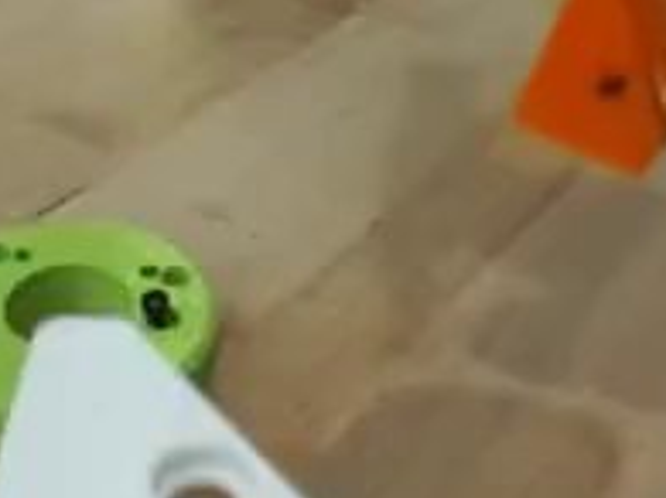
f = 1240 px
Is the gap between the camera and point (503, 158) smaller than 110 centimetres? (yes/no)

Yes

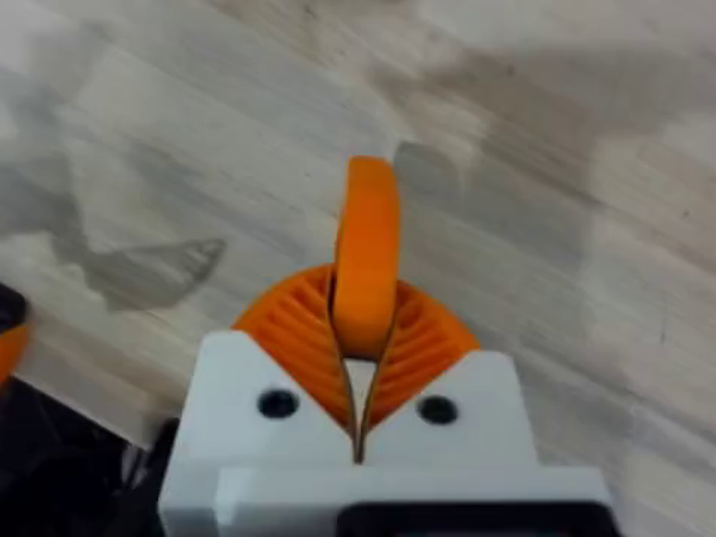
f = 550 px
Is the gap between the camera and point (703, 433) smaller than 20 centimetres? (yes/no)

No

